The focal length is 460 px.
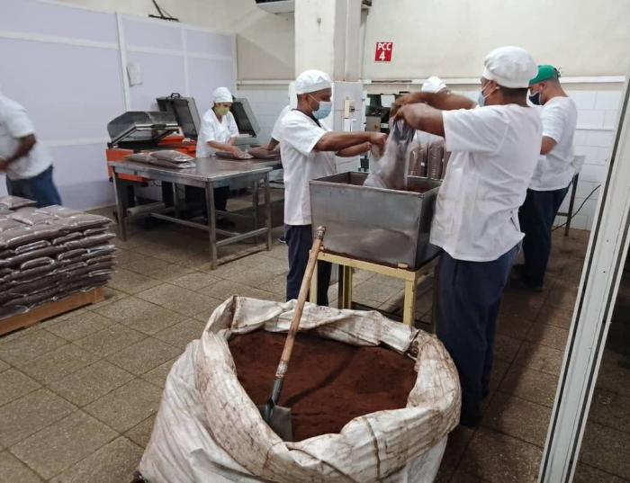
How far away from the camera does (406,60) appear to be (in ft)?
18.0

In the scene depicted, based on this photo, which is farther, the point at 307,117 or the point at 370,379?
the point at 307,117

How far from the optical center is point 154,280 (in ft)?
11.4

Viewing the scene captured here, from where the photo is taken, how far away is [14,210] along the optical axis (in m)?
3.09

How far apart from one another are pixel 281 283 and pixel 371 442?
236 centimetres

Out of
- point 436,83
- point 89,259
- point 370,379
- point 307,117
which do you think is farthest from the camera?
point 436,83

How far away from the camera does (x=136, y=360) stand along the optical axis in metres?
2.41

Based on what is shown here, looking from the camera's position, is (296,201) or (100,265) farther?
(100,265)

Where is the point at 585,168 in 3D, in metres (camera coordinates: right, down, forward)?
(2.84, -0.77, 4.78)

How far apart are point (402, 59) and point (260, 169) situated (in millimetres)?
2718

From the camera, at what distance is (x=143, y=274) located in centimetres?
359

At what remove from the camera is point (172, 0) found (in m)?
6.20

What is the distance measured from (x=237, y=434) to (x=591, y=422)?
1.35 metres

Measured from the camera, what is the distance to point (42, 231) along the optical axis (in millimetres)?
2689

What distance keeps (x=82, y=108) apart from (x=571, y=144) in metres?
4.93

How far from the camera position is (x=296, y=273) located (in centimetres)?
256

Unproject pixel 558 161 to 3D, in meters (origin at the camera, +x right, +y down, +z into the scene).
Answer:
(1.72, -0.57, 3.22)

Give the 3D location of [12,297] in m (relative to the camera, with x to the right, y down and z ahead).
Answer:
(-1.73, 0.32, 2.60)

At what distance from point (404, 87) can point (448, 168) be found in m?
4.13

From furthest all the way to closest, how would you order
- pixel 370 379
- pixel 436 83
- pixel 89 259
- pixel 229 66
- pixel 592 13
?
1. pixel 229 66
2. pixel 592 13
3. pixel 436 83
4. pixel 89 259
5. pixel 370 379

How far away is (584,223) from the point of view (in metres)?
4.96

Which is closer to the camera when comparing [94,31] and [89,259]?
[89,259]

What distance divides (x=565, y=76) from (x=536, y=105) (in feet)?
4.71
